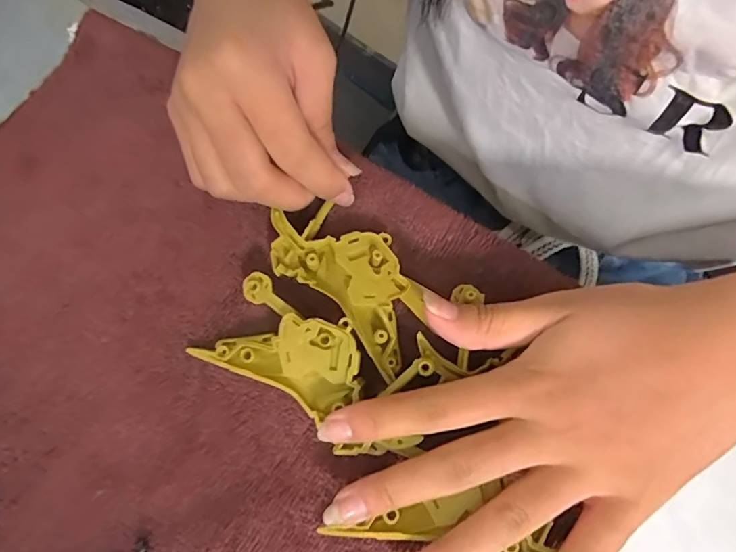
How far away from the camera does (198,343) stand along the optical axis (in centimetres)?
22.3

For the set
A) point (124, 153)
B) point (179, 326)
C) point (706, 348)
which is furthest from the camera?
point (124, 153)

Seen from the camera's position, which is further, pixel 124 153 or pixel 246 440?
pixel 124 153

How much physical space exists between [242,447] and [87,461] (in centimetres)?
6.8

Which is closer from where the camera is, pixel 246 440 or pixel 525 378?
pixel 525 378

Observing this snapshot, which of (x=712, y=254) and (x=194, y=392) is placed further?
(x=712, y=254)

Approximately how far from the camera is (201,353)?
0.218m

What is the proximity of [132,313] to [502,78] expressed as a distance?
223 millimetres

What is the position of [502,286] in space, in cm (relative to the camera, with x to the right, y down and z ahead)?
(6.3, 0.5, 23.0)

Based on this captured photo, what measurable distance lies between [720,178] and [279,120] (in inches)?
7.78

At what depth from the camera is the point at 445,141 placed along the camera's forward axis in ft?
1.157

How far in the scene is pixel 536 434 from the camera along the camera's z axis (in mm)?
182

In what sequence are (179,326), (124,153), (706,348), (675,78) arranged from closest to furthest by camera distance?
1. (706,348)
2. (675,78)
3. (179,326)
4. (124,153)

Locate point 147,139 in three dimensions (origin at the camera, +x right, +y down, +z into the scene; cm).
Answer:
(-12.0, -7.4, 25.6)

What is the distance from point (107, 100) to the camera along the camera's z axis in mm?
261

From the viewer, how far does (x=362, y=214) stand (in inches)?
9.57

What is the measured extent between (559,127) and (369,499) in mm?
207

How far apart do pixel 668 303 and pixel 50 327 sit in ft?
0.873

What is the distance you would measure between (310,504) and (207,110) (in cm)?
16.7

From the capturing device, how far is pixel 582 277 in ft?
1.150

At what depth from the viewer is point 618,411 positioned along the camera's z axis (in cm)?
17.6

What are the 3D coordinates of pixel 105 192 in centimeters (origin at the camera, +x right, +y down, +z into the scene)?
(-13.7, -4.4, 24.6)

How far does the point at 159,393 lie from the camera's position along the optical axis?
215 millimetres
